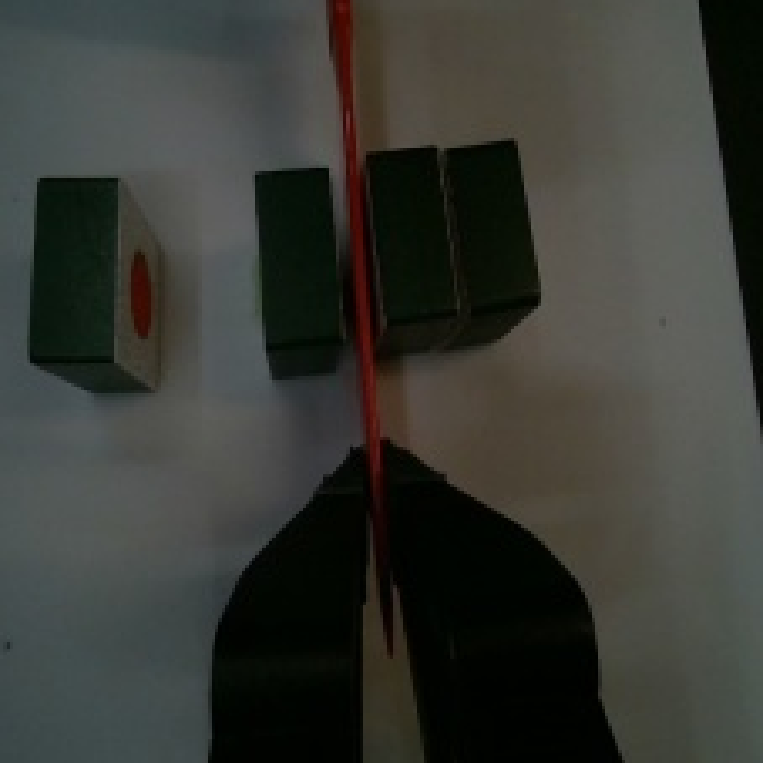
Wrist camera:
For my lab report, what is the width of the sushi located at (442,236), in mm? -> I'd put it at 16 mm.
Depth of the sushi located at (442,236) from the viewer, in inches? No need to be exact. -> About 5 in from the camera.
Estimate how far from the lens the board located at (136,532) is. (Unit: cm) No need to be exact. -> 14 cm, roughly.
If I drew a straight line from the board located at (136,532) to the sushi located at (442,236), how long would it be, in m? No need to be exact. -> About 0.10 m.
